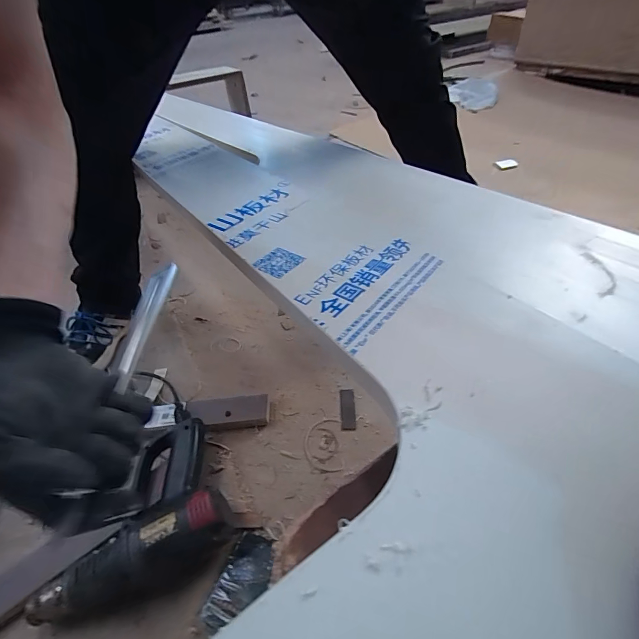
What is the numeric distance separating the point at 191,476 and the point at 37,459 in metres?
0.306

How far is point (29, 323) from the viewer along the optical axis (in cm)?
22.9

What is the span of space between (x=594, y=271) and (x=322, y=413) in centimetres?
40.5

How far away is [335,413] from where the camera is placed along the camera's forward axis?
0.570 metres

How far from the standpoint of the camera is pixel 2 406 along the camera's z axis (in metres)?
0.191

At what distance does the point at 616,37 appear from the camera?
5.056 feet

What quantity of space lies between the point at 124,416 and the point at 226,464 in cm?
32.7

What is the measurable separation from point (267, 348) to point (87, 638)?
0.455 meters

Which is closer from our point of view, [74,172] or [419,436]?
[419,436]

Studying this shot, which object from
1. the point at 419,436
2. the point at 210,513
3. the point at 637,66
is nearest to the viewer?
the point at 419,436

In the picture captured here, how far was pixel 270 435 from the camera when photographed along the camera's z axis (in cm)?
54.6

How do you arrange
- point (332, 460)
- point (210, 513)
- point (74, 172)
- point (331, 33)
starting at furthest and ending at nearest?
point (331, 33), point (332, 460), point (210, 513), point (74, 172)

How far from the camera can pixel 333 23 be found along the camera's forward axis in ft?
1.825

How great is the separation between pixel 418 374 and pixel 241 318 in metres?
0.614

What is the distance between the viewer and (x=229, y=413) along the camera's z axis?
56.5 cm

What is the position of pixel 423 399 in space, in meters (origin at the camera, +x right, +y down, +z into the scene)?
(0.056, 0.044, 0.188)

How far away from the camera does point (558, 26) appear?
5.538ft

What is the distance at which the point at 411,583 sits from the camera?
0.422 ft

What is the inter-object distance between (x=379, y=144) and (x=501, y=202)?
1.492 metres

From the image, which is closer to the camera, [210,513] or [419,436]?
[419,436]

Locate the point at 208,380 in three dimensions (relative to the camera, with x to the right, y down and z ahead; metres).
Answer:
(-0.200, 0.114, 0.641)

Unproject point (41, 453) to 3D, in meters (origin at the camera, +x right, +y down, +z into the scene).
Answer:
(-0.149, 0.073, 0.190)

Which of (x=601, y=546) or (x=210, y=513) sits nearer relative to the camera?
(x=601, y=546)
